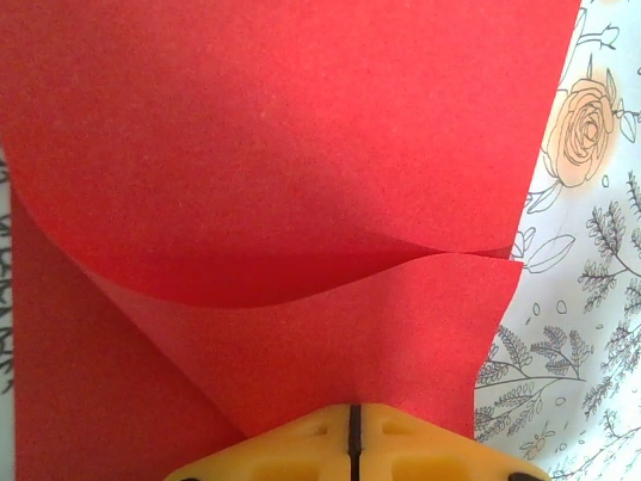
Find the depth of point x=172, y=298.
6.6 centimeters.
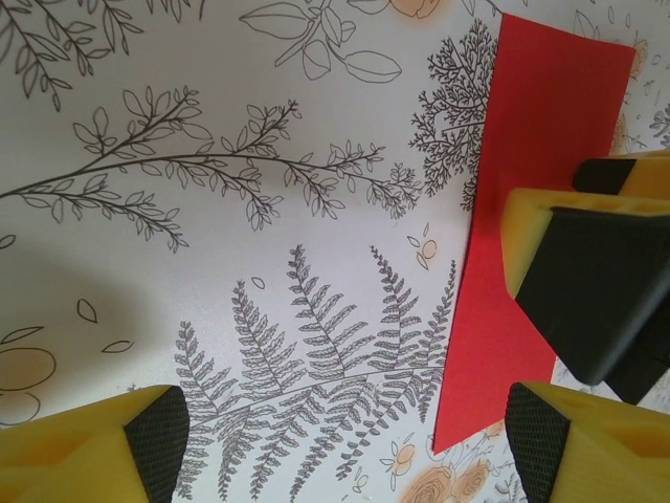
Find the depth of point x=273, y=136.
10.7 centimeters.
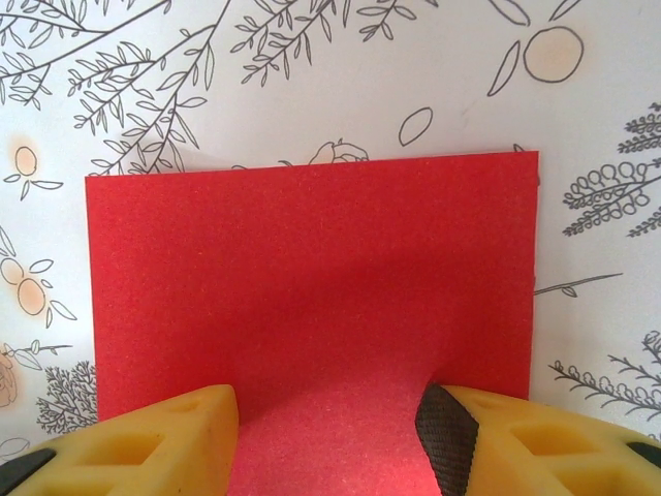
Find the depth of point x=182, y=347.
9.9 centimeters.
